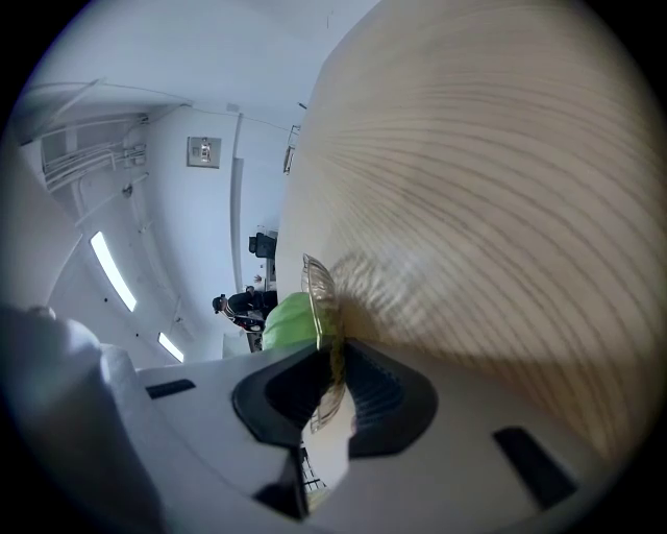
Estimate how far from the lens the point at (282,191) is.
a. 30.6 ft
b. 8.4 ft
c. 16.0 ft
d. 58.5 ft

b.

At what distance from the camera does the point at (258,128) appear?
a. 5.6 ft
b. 9.5 ft

a.

What's the camera's distance to the point at (258,173)?
a. 2.4 ft
b. 4.2 ft
c. 12.4 ft
d. 7.2 ft

d.

depth of the point at (350,231)
(in feet)

0.5 ft

